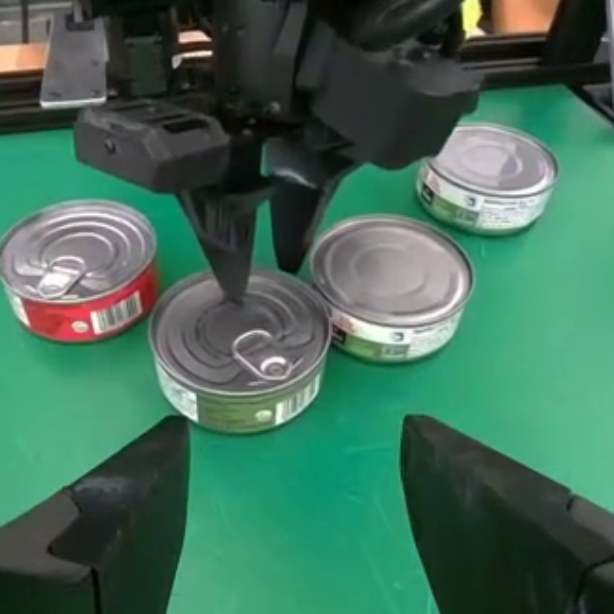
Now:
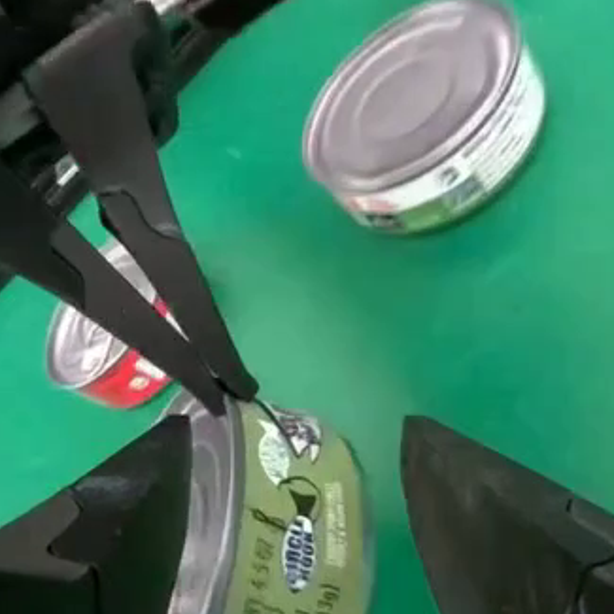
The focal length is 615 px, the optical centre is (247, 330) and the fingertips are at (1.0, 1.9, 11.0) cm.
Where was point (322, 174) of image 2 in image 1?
[318, 275]
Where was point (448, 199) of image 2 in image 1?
[386, 348]
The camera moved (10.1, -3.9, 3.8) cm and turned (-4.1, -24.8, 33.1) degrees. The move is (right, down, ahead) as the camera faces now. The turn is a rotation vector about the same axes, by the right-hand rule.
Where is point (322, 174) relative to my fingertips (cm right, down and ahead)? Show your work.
In image 1: (318, 275)
Lens distortion: small
Without the rotation = (318, 275) rotated by (4.1, 24.8, -33.1) degrees = (542, 103)
Disparity in x = 542 - 322 = 220 px
Pixels from centre = 542 - 247 = 295 px
Depth = (focal length * move right - pixels from centre * move ahead) / disparity = (615 * 10.1 - 295 * 3.8) / 220 = (6211.5 - 1121) / 220 = 5090.5 / 220 = 23.1 cm
Right of the camera = (x - centre x) * depth / focal length = (322 - 247) * 23.1 / 615 = 2.8 cm
Down from the camera = (y - centre y) * depth / focal length = (174 - 330) * 23.1 / 615 = -5.9 cm
From the fingertips = (right, down, depth) - fingertips = (2.8, -5.9, 23.1) - (1.0, 1.9, 11.0) = (1.8, -7.8, 12.1) cm
Is that point where the fingertips would close? no
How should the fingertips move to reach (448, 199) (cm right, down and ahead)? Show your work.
In image 1: (386, 348)
Lens distortion: small
Without the rotation = (386, 348) rotated by (4.1, 24.8, -33.1) degrees = (672, 121)
Disparity in x = 672 - 448 = 224 px
Pixels from centre = 672 - 247 = 425 px
Depth = (focal length * move right - pixels from centre * move ahead) / disparity = (615 * 10.1 - 425 * 3.8) / 224 = (6211.5 - 1615) / 224 = 4596.5 / 224 = 20.5 cm
Right of the camera = (x - centre x) * depth / focal length = (448 - 247) * 20.5 / 615 = 6.7 cm
Down from the camera = (y - centre y) * depth / focal length = (199 - 330) * 20.5 / 615 = -4.4 cm
From the fingertips = (right, down, depth) - fingertips = (6.7, -4.4, 20.5) - (1.0, 1.9, 11.0) = (5.7, -6.3, 9.5) cm
Is that point where the fingertips would close? no
